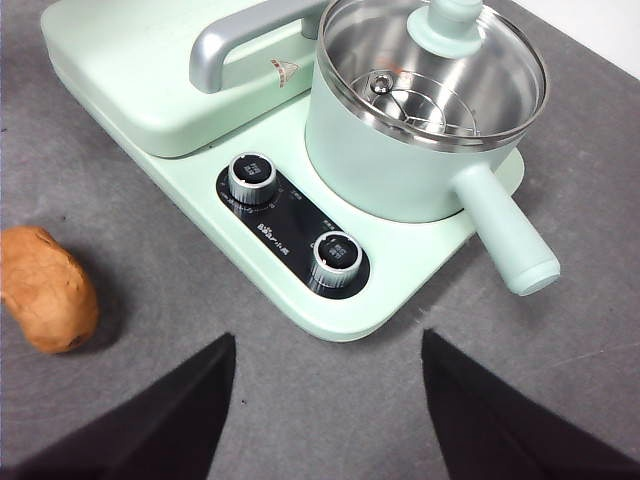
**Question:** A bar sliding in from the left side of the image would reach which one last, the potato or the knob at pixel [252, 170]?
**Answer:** the knob

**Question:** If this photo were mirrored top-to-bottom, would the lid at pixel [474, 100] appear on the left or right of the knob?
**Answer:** right

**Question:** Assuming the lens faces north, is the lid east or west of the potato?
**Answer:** east

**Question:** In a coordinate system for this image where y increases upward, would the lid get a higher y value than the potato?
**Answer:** yes

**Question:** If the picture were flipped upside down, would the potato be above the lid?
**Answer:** yes

